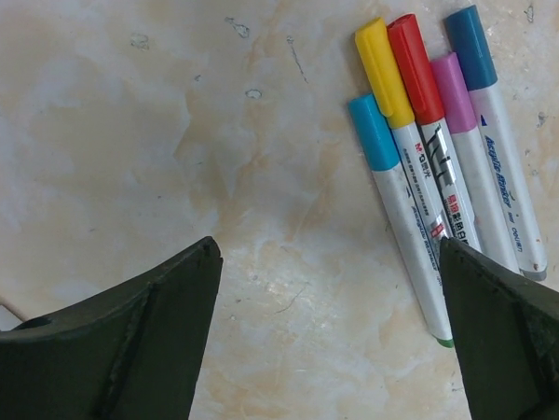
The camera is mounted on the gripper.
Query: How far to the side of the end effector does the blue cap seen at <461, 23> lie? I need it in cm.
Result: 5 cm to the right
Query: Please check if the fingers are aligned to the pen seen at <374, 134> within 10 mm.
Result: Nope
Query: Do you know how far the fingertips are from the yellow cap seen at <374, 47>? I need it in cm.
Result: 8 cm
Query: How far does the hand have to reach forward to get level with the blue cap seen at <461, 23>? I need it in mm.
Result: 66 mm
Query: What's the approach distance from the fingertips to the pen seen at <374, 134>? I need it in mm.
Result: 40 mm
